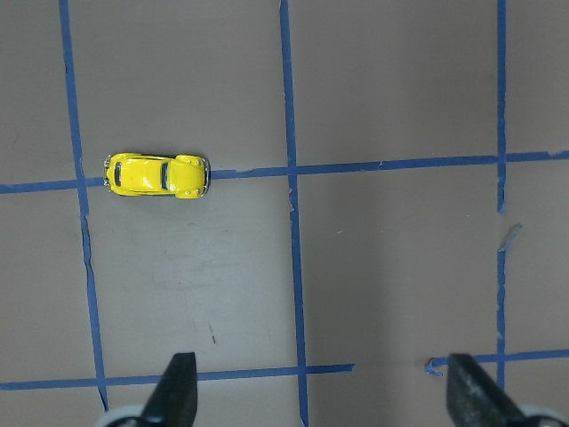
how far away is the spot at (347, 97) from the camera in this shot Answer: The spot at (347, 97) sits about 46.7 cm away.
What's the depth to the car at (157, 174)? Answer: Close to 43.8 cm.
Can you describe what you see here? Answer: A small yellow toy car sits on a plain grey-brown surface marked with a grid of blue lines. Some of the lines have gaps, and the dark tips of a gripper show at the bottom edge.
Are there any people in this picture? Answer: No, there are no people in view.
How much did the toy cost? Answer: I can't tell from the photo.
